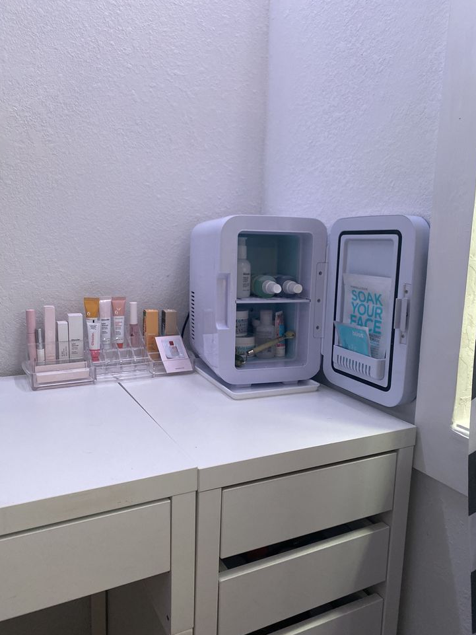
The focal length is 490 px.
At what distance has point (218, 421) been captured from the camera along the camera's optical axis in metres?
0.82

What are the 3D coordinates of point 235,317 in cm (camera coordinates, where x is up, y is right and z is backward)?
(0, -1, -98)

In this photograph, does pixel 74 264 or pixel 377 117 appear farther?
pixel 74 264

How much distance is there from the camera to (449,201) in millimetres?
755

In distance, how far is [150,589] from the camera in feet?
2.47

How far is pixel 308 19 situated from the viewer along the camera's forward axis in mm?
1089

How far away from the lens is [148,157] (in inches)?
44.3

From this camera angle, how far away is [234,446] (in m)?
0.73

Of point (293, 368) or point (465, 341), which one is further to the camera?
point (293, 368)

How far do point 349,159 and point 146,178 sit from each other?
17.9 inches

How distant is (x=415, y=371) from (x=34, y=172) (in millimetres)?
839

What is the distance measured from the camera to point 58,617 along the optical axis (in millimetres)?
1127

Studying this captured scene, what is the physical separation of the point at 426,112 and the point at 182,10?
2.12 ft

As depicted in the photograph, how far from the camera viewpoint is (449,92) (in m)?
0.75

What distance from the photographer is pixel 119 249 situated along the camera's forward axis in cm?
112

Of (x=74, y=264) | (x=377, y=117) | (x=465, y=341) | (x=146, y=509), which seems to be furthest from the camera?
(x=74, y=264)

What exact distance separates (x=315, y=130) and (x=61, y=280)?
0.64 m

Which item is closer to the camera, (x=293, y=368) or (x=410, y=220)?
(x=410, y=220)

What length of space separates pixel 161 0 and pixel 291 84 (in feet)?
1.12

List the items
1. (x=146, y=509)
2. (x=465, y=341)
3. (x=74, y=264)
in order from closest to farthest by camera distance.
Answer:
(x=146, y=509)
(x=465, y=341)
(x=74, y=264)

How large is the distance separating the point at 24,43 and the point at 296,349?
83 centimetres

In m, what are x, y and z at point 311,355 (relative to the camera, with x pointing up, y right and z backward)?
(-0.08, 0.15, -1.03)

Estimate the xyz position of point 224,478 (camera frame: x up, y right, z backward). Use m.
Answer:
(-0.22, -0.02, -0.67)
